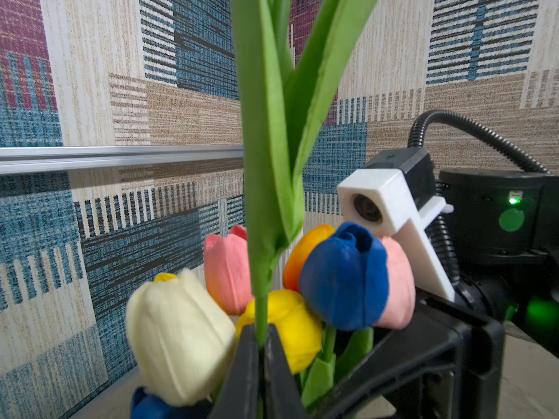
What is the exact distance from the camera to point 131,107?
0.400 meters

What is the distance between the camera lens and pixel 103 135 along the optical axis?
0.367 meters

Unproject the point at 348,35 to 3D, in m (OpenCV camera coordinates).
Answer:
(0.018, -0.043, 0.063)

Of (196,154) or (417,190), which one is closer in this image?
(417,190)

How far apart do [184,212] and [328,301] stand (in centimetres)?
50.5

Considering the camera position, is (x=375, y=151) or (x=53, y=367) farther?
(x=375, y=151)

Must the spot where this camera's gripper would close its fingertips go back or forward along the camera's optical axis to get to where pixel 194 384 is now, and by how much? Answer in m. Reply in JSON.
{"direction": "back", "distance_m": 0.017}

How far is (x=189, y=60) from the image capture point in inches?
19.25

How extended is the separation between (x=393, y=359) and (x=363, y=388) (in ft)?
0.065

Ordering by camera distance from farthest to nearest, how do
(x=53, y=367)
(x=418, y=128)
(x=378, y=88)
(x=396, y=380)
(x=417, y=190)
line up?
(x=378, y=88), (x=53, y=367), (x=418, y=128), (x=417, y=190), (x=396, y=380)

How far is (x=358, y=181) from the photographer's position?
138 millimetres

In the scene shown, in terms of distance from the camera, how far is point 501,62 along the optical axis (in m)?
0.504

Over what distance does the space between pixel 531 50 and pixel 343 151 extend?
380mm

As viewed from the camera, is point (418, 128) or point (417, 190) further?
point (418, 128)

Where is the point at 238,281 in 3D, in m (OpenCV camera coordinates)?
(-0.022, 0.034, 0.118)

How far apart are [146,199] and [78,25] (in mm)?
276

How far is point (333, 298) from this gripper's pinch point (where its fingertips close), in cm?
3.4

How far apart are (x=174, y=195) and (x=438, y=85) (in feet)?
2.100

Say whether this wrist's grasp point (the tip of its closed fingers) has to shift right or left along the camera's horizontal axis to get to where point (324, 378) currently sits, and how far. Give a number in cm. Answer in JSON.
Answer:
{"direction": "right", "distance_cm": 3.0}

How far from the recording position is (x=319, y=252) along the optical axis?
4.16 inches

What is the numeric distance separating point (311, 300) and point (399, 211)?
0.214 ft

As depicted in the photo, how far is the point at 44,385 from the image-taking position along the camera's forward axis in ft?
1.107

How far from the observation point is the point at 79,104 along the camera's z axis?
332mm

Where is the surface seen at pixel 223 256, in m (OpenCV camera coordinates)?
(-0.030, 0.023, 0.120)

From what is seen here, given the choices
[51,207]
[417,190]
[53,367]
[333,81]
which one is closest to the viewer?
[333,81]

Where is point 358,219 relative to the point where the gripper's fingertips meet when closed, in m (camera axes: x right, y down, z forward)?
(0.057, -0.043, 0.052)

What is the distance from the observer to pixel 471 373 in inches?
5.05
